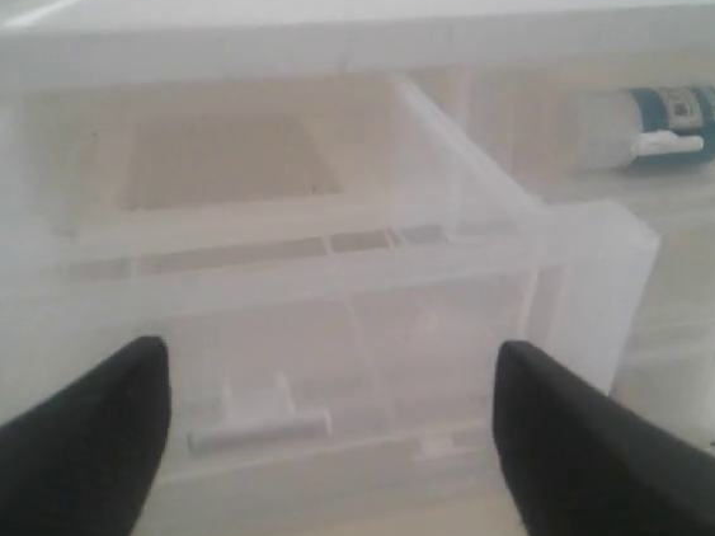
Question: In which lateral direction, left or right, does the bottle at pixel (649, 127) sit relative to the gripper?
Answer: Right.

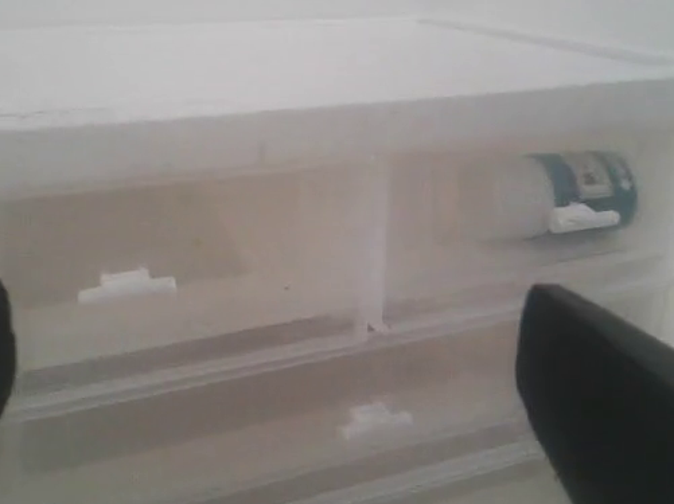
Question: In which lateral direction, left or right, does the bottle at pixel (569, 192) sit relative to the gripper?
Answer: Right.

